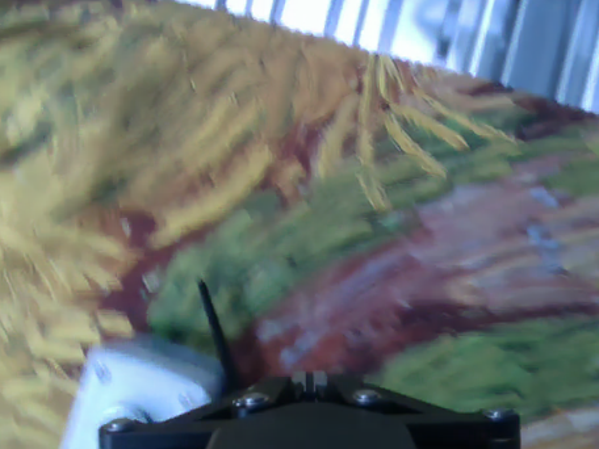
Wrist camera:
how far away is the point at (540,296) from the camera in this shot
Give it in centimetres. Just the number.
39
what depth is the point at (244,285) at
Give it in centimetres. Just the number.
41
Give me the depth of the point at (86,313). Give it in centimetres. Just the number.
41
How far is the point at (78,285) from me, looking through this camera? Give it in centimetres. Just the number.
42
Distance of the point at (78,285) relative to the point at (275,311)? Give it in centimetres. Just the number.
14
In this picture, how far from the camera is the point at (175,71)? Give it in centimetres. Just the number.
42
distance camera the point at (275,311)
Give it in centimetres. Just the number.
41
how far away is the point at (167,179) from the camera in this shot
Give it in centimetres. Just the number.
41
